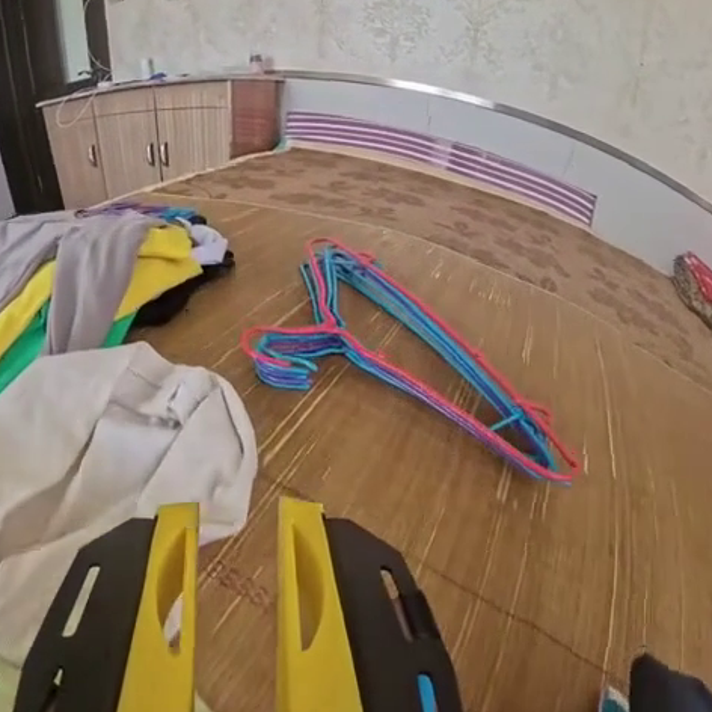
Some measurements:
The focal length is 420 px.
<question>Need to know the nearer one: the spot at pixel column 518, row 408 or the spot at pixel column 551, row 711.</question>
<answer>The spot at pixel column 551, row 711 is closer to the camera.</answer>
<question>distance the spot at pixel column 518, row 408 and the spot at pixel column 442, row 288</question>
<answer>Around 0.421 m, point to point.</answer>
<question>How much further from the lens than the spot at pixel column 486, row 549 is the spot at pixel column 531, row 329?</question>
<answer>0.457 m.</answer>
